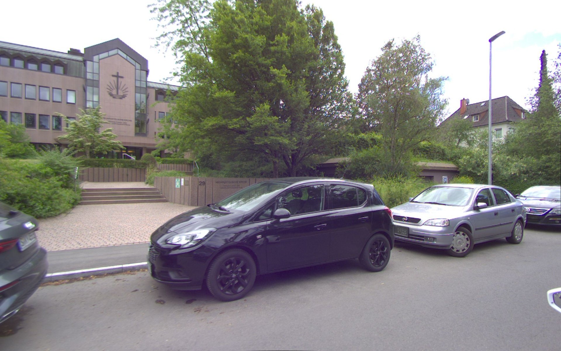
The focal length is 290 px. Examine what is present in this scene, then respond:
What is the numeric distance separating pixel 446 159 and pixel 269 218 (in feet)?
105

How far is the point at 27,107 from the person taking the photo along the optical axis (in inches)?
1471

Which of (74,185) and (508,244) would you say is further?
(74,185)

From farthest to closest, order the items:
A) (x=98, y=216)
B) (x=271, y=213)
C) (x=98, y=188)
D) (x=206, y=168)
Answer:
(x=206, y=168)
(x=98, y=188)
(x=98, y=216)
(x=271, y=213)

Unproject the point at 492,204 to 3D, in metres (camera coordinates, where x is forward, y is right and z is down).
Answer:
(6.69, 4.89, 0.60)

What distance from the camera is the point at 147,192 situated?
13973mm

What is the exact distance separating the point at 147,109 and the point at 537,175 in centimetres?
4778

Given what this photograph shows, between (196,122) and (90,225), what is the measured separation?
973 cm

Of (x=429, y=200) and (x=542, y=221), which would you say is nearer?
(x=429, y=200)

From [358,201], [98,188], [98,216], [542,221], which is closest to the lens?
[358,201]

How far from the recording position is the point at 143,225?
7272 mm

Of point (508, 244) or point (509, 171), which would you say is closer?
point (508, 244)

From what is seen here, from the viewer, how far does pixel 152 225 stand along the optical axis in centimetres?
718

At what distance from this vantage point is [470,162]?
90.2 ft

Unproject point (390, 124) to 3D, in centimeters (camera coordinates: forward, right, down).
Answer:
(1677, 628, -296)

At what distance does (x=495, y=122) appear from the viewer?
130ft

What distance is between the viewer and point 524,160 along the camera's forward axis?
25070mm

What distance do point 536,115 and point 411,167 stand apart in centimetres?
1617

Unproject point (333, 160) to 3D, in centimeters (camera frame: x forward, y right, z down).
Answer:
(2294, 403, -133)

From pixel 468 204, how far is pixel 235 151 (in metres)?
11.0

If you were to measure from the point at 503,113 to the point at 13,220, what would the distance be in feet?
165

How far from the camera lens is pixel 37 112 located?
1491 inches

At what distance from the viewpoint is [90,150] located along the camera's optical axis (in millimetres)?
19124
